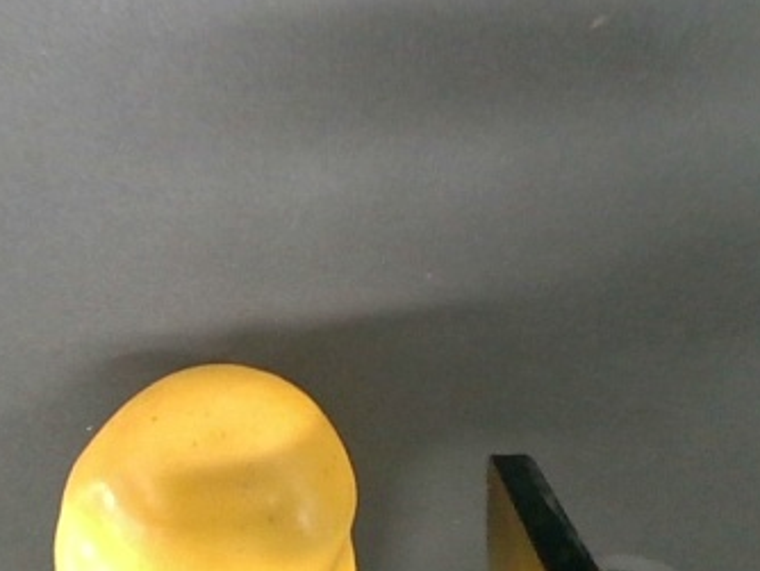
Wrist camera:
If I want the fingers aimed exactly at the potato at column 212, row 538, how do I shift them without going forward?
Left: 0.5cm, then down: 0.8cm.
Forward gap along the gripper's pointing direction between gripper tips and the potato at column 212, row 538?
Approx. 0.6cm.
